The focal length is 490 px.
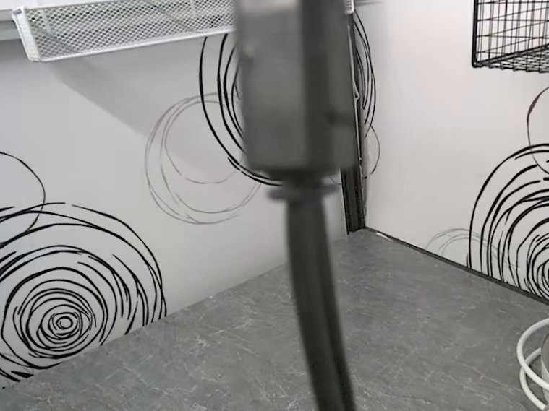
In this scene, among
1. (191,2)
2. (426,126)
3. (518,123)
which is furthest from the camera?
(426,126)

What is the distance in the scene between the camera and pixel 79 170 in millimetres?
745

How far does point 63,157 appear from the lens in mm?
733

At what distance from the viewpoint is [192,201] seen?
0.831m

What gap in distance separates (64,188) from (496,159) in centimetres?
61.8

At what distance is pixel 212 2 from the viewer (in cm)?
74.1

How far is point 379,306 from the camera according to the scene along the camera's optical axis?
2.215 feet

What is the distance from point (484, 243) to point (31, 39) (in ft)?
2.137

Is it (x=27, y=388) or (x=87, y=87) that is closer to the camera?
(x=27, y=388)

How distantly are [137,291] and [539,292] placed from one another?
0.627 m

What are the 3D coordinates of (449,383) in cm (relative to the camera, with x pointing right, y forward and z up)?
(20.0, 50.9, -19.0)

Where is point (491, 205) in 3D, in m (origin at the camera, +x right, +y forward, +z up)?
(0.341, 0.720, 0.000)

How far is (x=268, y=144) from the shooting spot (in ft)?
0.192

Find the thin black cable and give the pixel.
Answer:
(314,314)

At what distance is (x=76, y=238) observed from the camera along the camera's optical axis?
75.5 centimetres

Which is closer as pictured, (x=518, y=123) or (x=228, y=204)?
(x=518, y=123)

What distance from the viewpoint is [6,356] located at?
733 mm

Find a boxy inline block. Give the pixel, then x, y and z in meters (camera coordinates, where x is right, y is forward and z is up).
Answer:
(287,38), at (0.002, 0.059, 0.017)

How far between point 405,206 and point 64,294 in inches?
22.73
